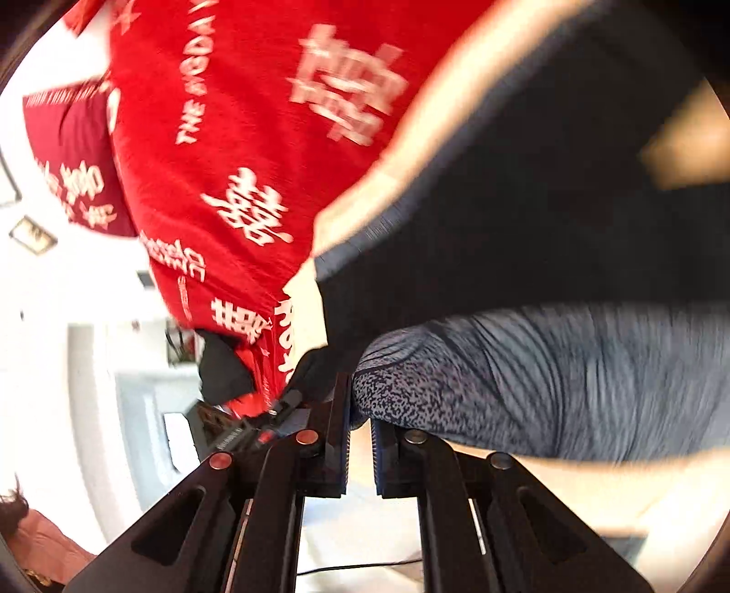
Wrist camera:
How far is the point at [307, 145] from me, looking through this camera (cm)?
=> approx. 36.9 cm
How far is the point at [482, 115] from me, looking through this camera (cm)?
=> approx. 18.8 cm
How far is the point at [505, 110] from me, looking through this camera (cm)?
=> approx. 16.3 cm
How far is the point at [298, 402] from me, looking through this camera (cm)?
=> approx. 29.1 cm
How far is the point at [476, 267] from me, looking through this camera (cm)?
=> approx. 20.7 cm
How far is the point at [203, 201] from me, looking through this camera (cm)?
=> approx. 50.2 cm
